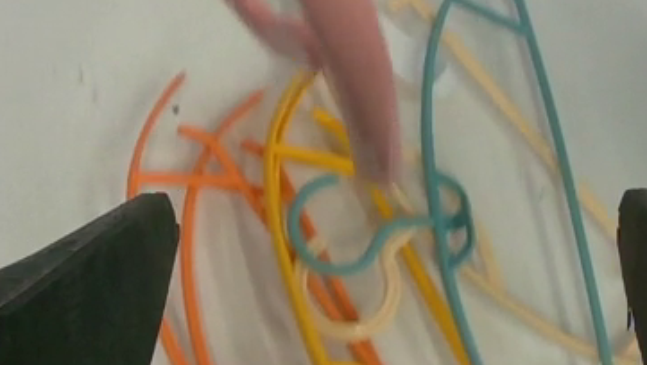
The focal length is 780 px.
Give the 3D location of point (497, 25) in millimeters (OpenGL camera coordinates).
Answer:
(127, 114, -547)

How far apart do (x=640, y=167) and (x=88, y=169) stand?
369 mm

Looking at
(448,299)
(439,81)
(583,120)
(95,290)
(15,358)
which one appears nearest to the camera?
(15,358)

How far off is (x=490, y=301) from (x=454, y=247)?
41 mm

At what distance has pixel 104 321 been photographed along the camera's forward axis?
0.391 feet

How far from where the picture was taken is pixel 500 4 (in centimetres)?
55.2

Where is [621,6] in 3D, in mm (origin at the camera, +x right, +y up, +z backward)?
(230, 136, -569)

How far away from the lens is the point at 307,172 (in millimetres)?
495

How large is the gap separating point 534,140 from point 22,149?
1.074ft

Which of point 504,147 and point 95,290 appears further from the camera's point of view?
point 504,147

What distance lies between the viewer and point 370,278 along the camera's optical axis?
0.487m

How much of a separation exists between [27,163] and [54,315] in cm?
39.9

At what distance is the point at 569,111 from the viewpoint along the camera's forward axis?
53.8 cm

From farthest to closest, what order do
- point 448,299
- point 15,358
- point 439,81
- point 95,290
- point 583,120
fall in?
point 583,120 → point 439,81 → point 448,299 → point 95,290 → point 15,358

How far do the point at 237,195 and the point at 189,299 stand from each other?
2.79 inches

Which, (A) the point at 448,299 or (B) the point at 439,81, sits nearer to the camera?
(A) the point at 448,299

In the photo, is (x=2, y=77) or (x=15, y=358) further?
(x=2, y=77)

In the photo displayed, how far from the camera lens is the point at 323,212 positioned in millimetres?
492

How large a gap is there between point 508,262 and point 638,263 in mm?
379

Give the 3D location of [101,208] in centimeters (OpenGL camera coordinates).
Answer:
(-12.9, -1.4, -47.5)

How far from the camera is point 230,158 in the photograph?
491 mm

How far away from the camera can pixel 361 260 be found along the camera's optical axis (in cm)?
45.3

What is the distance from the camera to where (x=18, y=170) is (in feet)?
1.555
